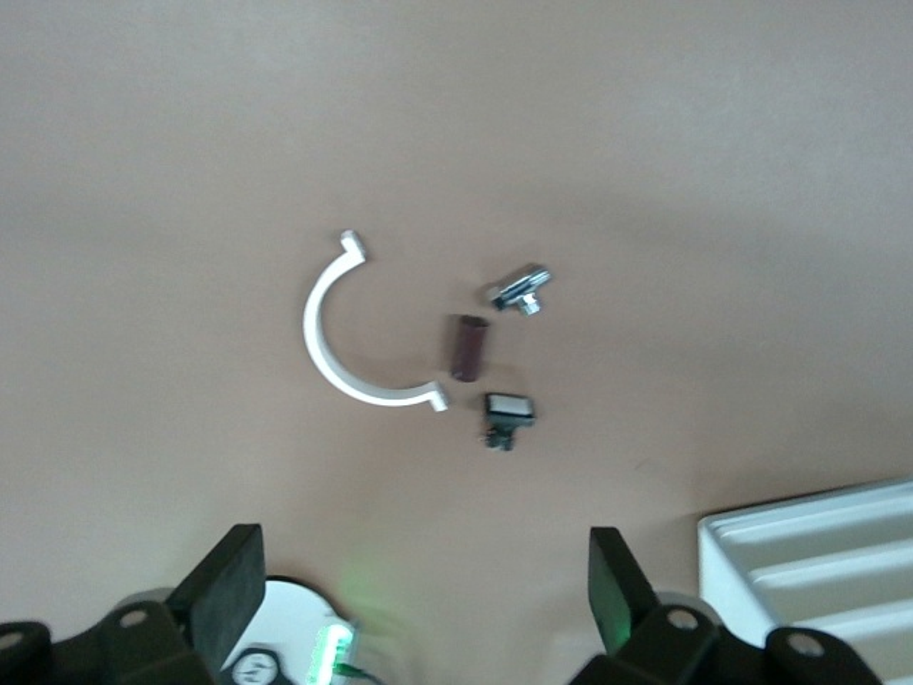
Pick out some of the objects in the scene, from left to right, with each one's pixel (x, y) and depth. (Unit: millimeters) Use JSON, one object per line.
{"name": "white curved plastic part", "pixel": [354, 254], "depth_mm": 505}
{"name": "dark brown cylinder", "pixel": [465, 366], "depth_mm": 544}
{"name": "black plastic part", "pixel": [500, 434], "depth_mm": 585}
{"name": "white plastic tray", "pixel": [839, 562], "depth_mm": 581}

